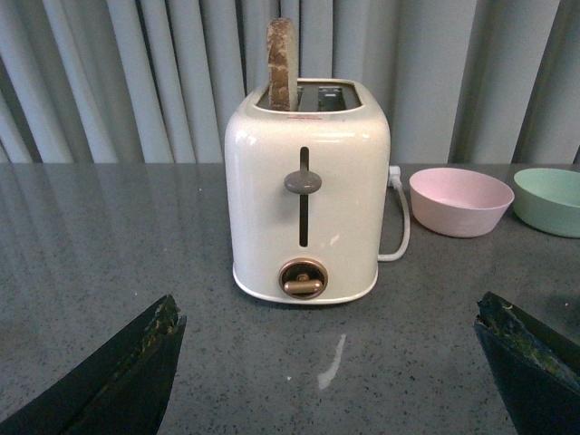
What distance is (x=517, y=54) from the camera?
0.538 metres

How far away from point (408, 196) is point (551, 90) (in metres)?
0.317

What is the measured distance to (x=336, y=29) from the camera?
528 mm

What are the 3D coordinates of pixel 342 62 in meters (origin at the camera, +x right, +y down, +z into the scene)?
(0.079, -0.242, 0.547)

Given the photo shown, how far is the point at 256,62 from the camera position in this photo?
55.2 centimetres

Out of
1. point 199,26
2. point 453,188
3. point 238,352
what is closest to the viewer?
point 238,352

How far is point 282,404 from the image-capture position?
239mm

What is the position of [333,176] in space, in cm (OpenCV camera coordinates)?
(3.0, -3.2, 25.1)

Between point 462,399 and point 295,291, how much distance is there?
0.442 ft

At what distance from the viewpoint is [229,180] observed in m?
0.273

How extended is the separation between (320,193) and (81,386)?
20.5 cm

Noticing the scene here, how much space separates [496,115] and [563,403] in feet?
2.069

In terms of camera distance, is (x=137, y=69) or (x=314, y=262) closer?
(x=314, y=262)

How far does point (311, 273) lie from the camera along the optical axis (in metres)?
0.279

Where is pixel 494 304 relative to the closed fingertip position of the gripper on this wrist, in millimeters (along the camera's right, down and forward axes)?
(43, 0, -10)

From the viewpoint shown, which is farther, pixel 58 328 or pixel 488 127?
pixel 488 127

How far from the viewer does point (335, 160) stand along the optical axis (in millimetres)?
247

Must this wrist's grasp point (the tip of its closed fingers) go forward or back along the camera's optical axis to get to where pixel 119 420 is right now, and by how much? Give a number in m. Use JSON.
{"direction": "back", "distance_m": 0.030}

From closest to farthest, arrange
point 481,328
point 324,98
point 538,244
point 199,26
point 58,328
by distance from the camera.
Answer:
point 481,328 < point 58,328 < point 324,98 < point 538,244 < point 199,26

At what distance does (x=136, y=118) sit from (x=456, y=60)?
0.516m

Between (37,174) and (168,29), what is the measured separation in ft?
1.054

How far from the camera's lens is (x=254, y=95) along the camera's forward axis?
324mm

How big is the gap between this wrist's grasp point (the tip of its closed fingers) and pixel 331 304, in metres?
0.228

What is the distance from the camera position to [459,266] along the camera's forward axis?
1.212ft

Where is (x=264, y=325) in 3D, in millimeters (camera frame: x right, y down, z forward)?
(-21, 86, 300)

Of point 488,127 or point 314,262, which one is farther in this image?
point 488,127

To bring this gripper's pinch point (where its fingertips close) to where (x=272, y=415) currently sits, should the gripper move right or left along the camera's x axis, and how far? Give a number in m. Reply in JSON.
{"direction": "left", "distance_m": 0.020}
